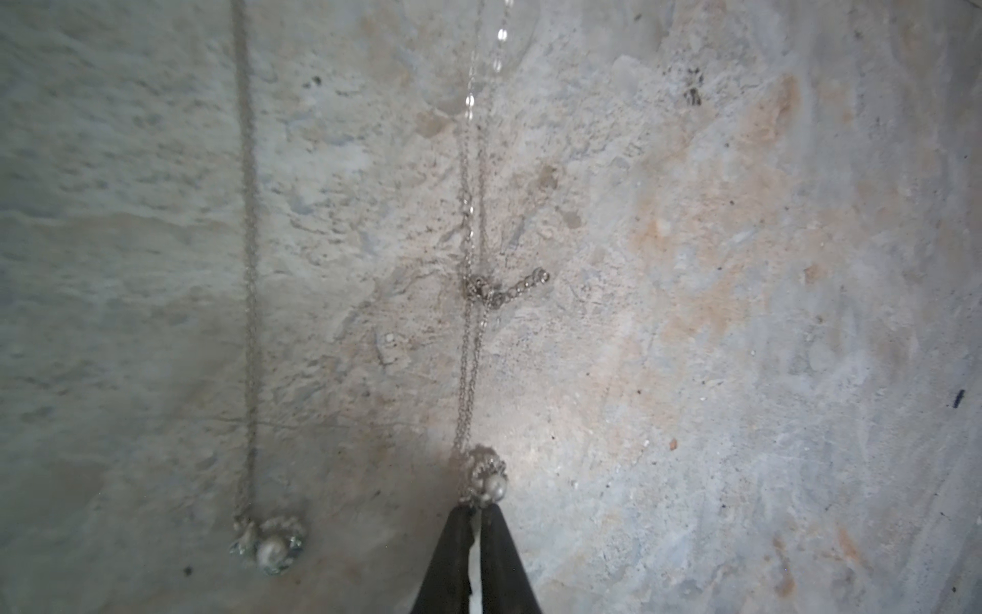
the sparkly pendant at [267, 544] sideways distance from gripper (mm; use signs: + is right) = -48
